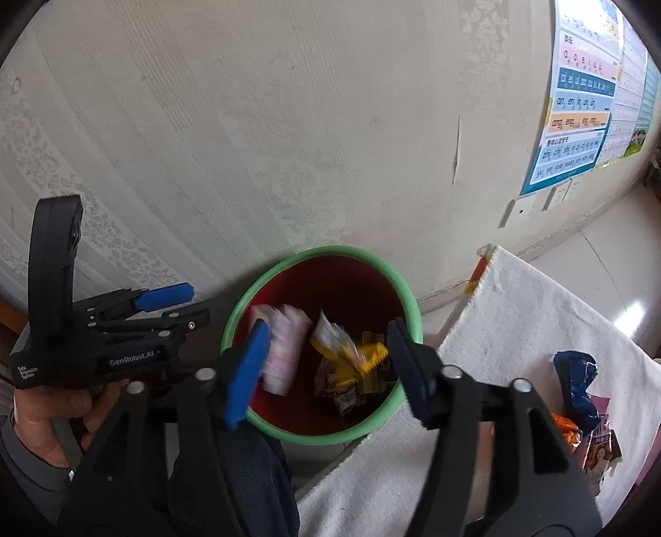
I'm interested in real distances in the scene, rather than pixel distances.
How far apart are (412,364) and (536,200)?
0.596m

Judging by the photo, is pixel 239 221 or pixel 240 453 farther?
pixel 239 221

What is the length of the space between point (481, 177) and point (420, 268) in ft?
0.772

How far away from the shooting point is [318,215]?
1.066ft

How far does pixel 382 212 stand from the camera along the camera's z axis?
1.150ft

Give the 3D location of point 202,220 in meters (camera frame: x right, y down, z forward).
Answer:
(-0.153, -0.047, 0.280)

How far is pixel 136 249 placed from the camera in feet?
0.915

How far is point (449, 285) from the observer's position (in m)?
0.635

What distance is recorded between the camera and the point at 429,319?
2.184 ft

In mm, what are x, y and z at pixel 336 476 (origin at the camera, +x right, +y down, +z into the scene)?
(9, 237, 201)

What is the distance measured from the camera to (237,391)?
0.245 ft

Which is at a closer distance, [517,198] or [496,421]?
[496,421]

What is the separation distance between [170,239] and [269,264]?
0.153 m

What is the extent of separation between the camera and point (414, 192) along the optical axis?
0.334 meters

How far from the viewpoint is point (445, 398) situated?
0.220 ft

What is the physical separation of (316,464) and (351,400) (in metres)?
0.396

